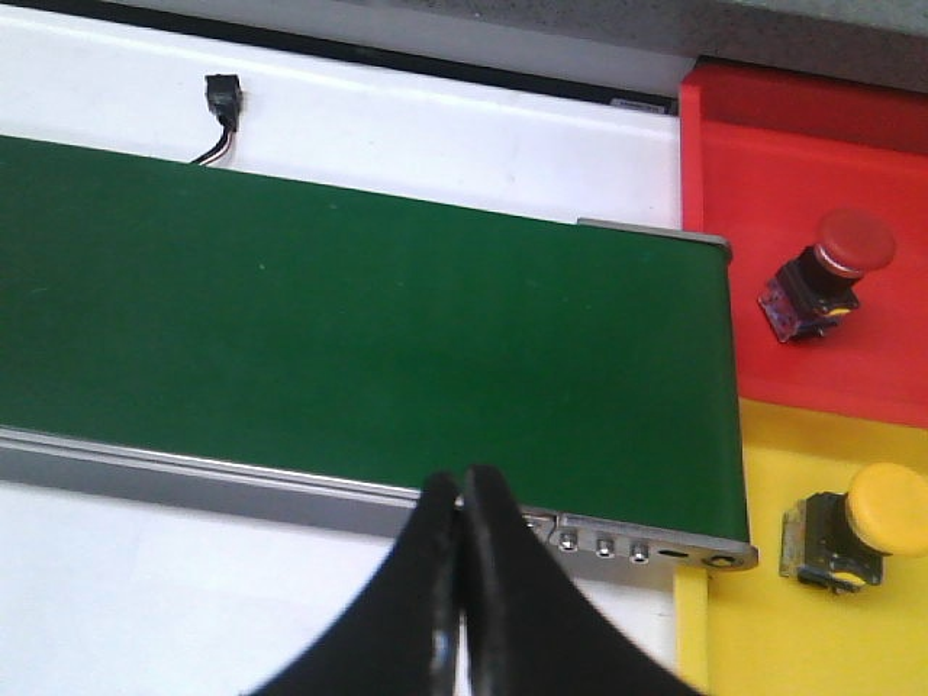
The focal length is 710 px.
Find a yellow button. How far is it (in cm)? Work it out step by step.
Pixel: (888, 496)
Edges: (887, 463), (887, 553)
Span in the image = 553 - 463 = 90 px
Physical span ~ 3.6 cm
Distance from the camera = focal length * physical span / span in the image = 710 * 3.6 / 90 = 28.4 cm
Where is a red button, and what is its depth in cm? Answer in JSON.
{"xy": [856, 238], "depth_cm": 35.7}
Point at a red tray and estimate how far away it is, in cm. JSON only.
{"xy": [785, 148], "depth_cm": 49.6}
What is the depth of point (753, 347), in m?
0.409
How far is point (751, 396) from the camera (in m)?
0.357
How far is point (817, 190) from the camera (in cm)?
47.8
